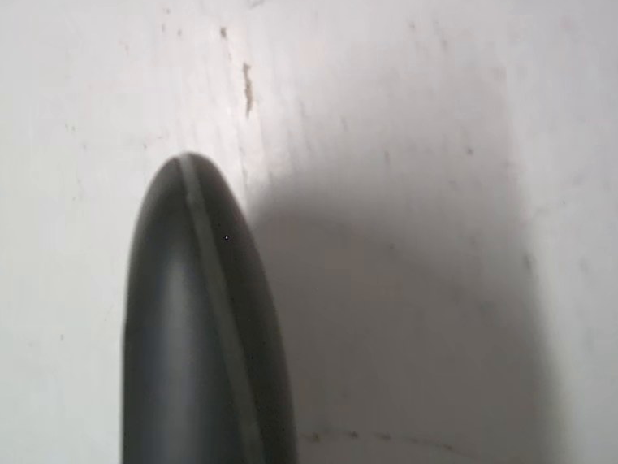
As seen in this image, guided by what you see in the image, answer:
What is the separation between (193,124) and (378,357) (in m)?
0.06

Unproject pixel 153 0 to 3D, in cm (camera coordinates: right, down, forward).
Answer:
(-3.6, -4.9, 11.6)

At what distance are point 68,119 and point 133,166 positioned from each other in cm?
2.4

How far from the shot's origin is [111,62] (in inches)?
4.77

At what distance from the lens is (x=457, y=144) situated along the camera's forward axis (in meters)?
0.10

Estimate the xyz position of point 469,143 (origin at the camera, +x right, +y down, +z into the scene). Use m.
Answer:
(0.025, -0.014, 0.096)

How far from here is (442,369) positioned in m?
0.10

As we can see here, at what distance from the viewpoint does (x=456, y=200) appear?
9.7 centimetres

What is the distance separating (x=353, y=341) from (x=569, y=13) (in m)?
0.06

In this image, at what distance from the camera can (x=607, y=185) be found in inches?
3.57

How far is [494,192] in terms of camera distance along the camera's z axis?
0.314 ft

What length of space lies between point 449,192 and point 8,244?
11.1 centimetres

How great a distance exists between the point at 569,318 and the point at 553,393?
11 mm

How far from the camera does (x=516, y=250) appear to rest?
0.10m

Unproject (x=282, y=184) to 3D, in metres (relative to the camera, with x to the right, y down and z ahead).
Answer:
(-0.006, -0.009, 0.108)

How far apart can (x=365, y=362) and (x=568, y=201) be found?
0.133ft

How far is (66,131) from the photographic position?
0.417 feet

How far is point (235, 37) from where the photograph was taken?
110mm
